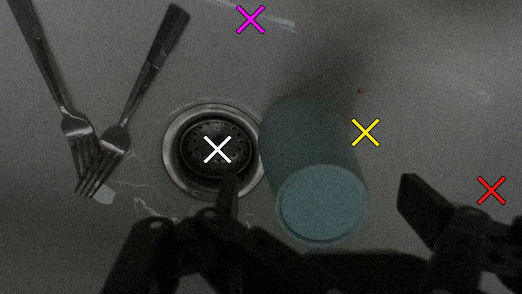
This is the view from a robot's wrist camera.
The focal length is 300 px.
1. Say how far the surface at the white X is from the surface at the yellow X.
17.1cm
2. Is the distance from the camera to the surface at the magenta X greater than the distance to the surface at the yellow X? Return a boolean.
false
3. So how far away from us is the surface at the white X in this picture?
35.2cm
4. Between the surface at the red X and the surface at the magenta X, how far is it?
34.7cm
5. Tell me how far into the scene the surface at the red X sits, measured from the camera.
36.4cm
